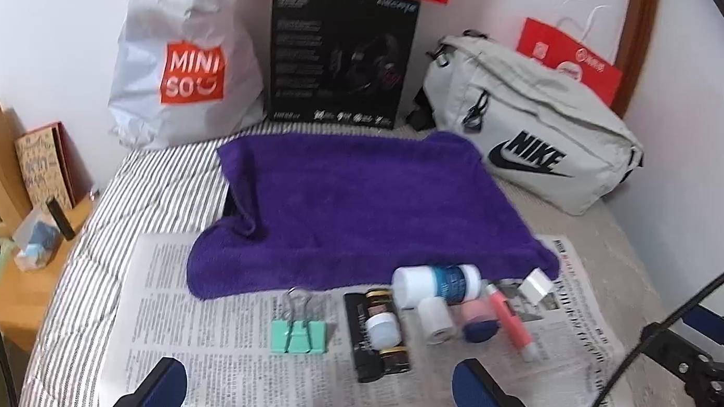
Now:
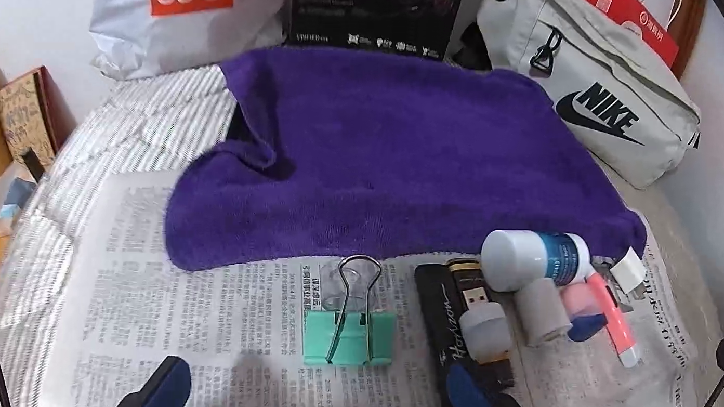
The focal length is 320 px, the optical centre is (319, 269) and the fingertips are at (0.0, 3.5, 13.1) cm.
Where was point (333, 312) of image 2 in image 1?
[287, 321]
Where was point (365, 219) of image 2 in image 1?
[313, 267]
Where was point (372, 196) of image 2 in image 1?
[317, 253]
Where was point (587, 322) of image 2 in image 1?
[480, 327]
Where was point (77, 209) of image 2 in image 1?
[117, 256]
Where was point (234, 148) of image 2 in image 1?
[228, 222]
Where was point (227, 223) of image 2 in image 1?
[225, 271]
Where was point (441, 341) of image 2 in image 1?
[356, 339]
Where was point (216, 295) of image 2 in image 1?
[219, 313]
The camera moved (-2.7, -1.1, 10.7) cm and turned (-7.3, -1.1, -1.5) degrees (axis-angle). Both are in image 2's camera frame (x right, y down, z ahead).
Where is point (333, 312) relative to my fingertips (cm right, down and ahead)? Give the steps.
In image 1: (287, 321)
Lens distortion: small
Corrected for the turn = (287, 321) rotated by (7.3, 1.1, 1.5) degrees = (293, 279)
Shift in x = 293 - 333 = -40 px
Pixels from centre = 293 - 319 = -26 px
Depth = (focal length * move right - pixels from centre * move ahead) / shift = (320 * (-2.7) - (-26) * 10.7) / (-40) = (-864 - (-278.2)) / (-40) = -585.8 / (-40) = 14.6 cm
Right of the camera = (x - centre x) * depth / focal length = (333 - 319) * 14.6 / 320 = 0.6 cm
Down from the camera = (y - centre y) * depth / focal length = (312 - 269) * 14.6 / 320 = 2.0 cm
From the fingertips = (right, down, depth) - fingertips = (0.6, 2.0, 14.6) - (0.0, 3.5, 13.1) = (0.6, -1.5, 1.5) cm
Between the fingers? no
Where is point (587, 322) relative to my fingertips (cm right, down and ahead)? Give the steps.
In image 1: (480, 327)
Lens distortion: too large to triangulate
Depth ≈ 14.7 cm
Right of the camera ≈ 16.8 cm
Down from the camera ≈ 3.3 cm
From the fingertips = (right, down, depth) - fingertips = (16.8, 3.3, 14.7) - (0.0, 3.5, 13.1) = (16.8, -0.2, 1.6) cm
Between the fingers? no
